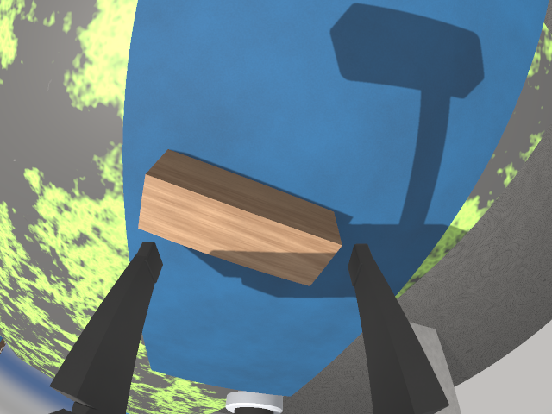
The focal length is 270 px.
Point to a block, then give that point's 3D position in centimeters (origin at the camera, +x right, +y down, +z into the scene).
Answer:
(237, 219), at (-1.7, 0.6, 12.3)

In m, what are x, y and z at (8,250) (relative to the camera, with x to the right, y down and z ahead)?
(-0.296, 0.049, 0.198)

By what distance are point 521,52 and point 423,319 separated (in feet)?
7.255

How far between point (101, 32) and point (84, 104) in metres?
0.043

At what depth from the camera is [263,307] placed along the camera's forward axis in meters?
0.207

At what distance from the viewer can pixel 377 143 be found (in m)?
0.130

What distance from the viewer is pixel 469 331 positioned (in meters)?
2.004

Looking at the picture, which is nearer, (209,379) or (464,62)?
(464,62)

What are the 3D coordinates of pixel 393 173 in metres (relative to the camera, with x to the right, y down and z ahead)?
(0.064, -0.018, 0.140)

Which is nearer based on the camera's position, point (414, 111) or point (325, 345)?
point (414, 111)

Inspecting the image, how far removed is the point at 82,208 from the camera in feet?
0.529

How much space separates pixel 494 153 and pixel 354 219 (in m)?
0.102

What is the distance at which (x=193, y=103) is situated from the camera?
0.397 feet

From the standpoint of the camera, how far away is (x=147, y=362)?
1.002 ft

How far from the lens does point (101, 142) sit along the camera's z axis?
134 millimetres

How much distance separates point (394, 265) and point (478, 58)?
0.142 meters

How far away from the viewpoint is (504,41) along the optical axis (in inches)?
3.59

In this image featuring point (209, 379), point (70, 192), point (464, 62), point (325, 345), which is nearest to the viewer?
point (464, 62)
